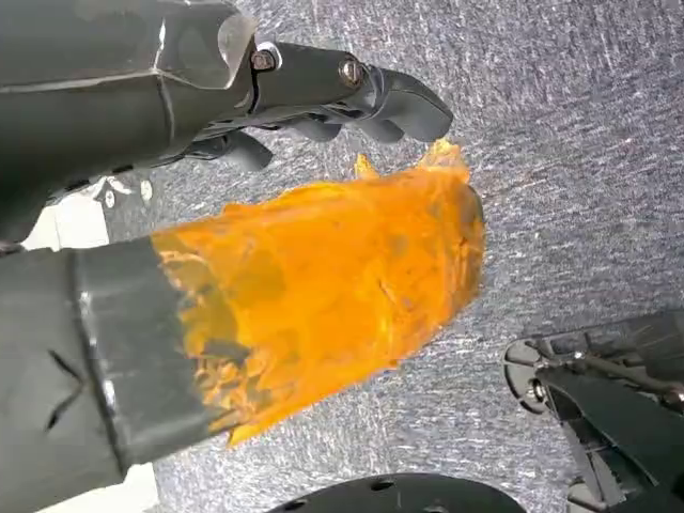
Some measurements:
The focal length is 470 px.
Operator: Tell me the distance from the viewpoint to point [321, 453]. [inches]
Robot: 28.4 in.
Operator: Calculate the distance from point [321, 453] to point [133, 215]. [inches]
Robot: 24.8 in.
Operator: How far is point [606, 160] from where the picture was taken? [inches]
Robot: 17.9 in.
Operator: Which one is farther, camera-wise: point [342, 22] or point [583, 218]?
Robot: Point [342, 22].
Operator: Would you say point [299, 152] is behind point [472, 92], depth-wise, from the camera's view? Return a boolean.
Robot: True
